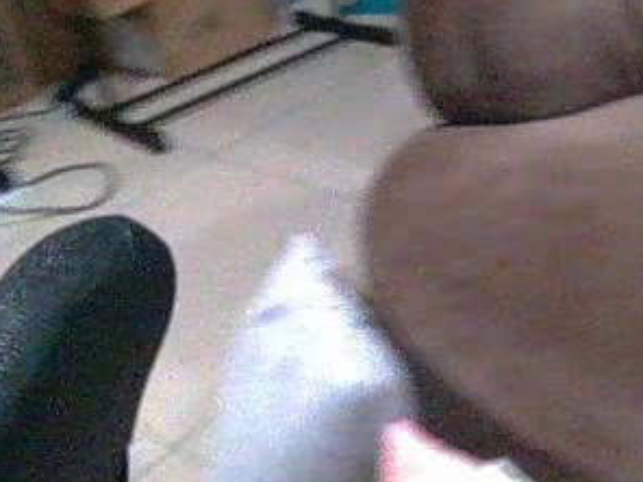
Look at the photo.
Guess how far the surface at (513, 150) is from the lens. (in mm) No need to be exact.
About 763 millimeters.
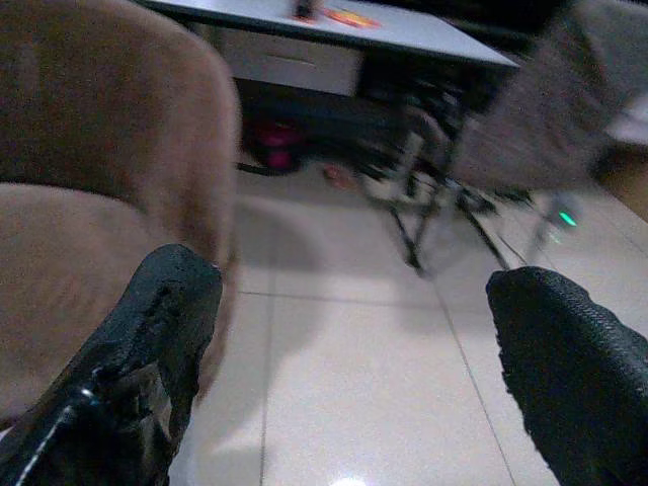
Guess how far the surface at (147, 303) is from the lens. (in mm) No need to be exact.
About 69 millimeters.
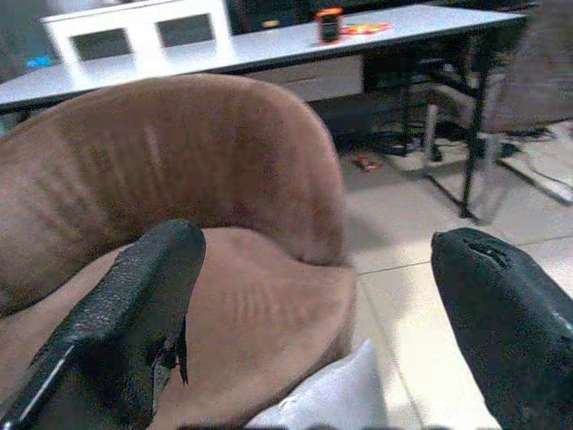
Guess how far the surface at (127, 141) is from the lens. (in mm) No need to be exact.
About 843 millimeters.
